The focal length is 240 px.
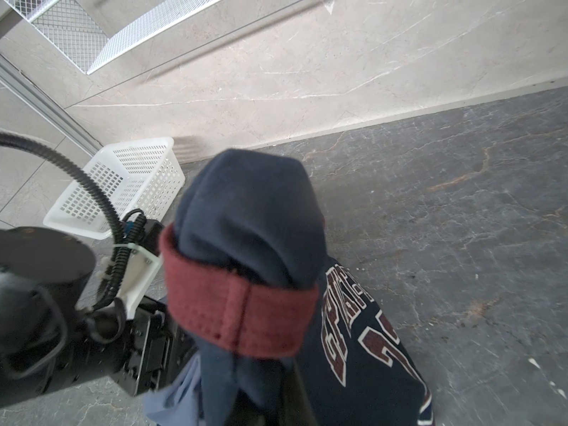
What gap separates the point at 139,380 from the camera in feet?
0.64

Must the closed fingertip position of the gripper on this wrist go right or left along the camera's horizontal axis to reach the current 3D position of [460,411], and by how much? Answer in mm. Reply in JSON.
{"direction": "right", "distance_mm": 179}

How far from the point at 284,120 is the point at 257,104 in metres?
0.07

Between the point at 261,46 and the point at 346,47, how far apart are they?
15.1cm

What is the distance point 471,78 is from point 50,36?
2.264 feet

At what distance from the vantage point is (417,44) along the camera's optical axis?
0.40 metres

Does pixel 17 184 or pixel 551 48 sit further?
pixel 17 184

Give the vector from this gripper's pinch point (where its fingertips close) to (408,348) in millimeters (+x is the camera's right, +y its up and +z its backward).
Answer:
(149, -97, -190)

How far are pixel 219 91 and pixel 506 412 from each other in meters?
0.62

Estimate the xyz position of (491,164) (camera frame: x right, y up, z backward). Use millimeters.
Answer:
(306, 68, -367)

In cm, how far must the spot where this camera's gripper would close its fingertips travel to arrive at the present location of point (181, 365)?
17.8

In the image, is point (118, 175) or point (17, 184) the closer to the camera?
point (17, 184)

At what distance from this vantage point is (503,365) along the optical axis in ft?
0.83

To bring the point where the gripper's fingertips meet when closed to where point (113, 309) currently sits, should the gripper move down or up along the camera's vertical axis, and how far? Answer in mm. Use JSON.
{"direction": "down", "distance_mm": 30}

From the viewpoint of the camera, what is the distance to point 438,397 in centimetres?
25.4

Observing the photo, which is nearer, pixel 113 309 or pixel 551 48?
pixel 113 309

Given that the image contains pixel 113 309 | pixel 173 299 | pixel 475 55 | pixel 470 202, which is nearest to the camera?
pixel 173 299

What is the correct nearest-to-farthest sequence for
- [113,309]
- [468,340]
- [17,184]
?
[113,309] < [468,340] < [17,184]

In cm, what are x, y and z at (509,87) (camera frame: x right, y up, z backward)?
(38.4, 20.1, -42.6)

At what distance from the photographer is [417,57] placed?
16.45 inches

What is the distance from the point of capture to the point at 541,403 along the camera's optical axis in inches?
9.09

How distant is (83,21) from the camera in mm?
398

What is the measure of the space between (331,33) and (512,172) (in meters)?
0.34

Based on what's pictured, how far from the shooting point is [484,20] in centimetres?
36.9

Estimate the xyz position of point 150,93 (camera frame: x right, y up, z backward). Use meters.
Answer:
(-0.313, 0.262, -0.545)

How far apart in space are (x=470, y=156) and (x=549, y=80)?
0.19m

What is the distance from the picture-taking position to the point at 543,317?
0.857 ft
